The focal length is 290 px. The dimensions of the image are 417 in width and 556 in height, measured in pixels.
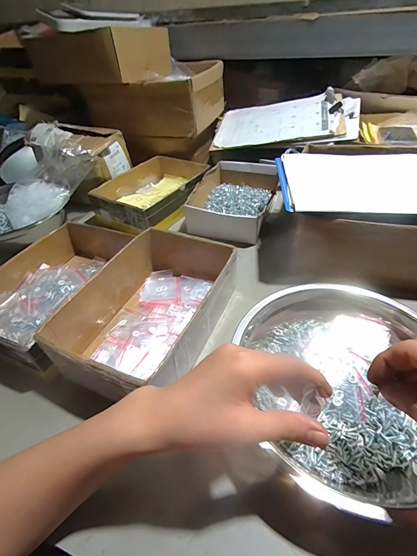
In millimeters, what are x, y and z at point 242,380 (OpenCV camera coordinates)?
(25, 77, 216)

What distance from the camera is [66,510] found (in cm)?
24.1

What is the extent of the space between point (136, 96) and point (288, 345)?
0.680 meters

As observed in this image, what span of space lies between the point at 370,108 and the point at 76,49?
73.0 cm

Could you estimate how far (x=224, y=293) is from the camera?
1.418 ft

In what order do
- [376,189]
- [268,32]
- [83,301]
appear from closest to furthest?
[83,301] → [376,189] → [268,32]

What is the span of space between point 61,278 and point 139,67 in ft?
1.753

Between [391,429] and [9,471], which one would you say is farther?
[391,429]

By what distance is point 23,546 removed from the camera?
23.7 centimetres

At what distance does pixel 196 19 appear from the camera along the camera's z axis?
0.764 meters

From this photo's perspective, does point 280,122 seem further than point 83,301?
Yes

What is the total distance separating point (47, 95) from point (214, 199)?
64.9 cm

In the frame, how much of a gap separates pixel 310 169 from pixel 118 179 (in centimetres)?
43.3

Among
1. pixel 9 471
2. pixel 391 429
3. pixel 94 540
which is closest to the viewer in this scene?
pixel 9 471

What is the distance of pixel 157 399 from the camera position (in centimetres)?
22.9

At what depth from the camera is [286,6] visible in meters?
0.699

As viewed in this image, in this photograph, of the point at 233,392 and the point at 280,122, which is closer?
the point at 233,392

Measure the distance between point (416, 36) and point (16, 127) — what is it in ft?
3.382

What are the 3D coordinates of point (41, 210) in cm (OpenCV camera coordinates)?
(-33.3, -13.5, 57.6)

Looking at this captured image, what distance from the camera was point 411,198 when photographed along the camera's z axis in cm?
43.8

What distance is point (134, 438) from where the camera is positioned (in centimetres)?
21.5

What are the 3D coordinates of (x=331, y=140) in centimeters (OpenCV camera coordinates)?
(27.9, -31.4, 65.7)

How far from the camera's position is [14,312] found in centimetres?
45.0
